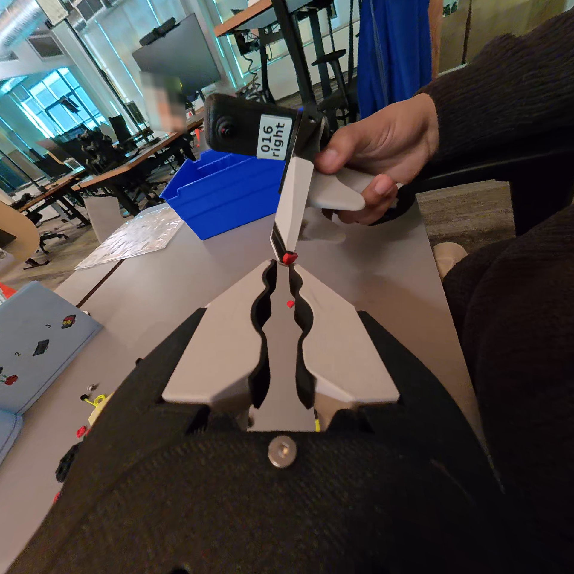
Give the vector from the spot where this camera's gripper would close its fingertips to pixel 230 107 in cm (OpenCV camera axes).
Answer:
(-4.9, -14.2, 5.7)

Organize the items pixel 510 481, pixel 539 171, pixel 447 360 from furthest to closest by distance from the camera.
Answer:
pixel 539 171
pixel 447 360
pixel 510 481

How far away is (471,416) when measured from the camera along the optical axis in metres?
0.152

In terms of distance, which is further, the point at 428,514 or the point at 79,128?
the point at 79,128

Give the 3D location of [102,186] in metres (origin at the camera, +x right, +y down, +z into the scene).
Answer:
(-1.617, -0.884, 2.110)

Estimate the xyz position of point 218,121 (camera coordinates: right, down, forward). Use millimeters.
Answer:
(-61, -147, 215)

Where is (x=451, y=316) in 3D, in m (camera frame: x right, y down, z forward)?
(0.137, 0.025, 0.201)

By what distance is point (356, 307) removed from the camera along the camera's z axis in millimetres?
240

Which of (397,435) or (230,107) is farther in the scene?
(230,107)

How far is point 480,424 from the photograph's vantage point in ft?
0.486

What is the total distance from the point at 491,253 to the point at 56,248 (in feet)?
16.776

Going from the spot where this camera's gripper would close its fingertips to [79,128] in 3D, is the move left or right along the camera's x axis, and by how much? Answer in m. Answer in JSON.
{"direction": "left", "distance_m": 2.311}

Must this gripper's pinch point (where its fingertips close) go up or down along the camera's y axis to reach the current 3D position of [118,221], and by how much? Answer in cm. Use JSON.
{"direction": "up", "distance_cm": 63.7}

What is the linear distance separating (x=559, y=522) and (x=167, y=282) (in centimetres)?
44.4

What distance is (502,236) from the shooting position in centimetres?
110.5

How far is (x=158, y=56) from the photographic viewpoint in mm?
4692

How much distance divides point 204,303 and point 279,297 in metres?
0.112

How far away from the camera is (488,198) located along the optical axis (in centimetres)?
130.4

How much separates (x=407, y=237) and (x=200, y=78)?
647.7 cm

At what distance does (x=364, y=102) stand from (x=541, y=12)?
2.803 m

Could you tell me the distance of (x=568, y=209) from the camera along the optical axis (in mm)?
163

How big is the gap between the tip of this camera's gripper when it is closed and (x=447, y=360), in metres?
0.140

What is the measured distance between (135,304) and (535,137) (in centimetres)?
54.3

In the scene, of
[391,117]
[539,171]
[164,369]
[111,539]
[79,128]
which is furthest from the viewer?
[79,128]

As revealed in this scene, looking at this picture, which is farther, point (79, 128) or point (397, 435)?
point (79, 128)

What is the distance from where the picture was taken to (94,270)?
554 mm

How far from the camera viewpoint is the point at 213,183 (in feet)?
1.259
